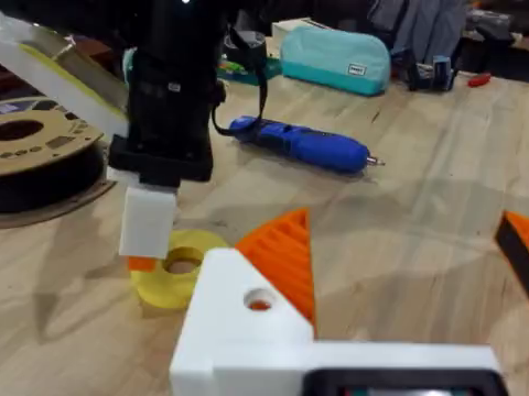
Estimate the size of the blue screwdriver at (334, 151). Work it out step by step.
True size ≈ 19.2 cm
Edges: (249, 131), (384, 164)
Size in the image = √((384 − 249)² + (164 − 131)²) = 139 px
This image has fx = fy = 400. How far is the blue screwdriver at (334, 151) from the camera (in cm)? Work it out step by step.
Distance = focal length × true size ÷ size in the image = 400 × 19.2 ÷ 139 = 55.3 cm
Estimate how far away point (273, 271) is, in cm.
15.1
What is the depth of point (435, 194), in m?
0.504
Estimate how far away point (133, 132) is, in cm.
26.6
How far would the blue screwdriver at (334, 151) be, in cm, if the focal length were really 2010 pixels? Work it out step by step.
Distance = focal length × true size ÷ size in the image = 2010 × 19.2 ÷ 139 = 277.6 cm
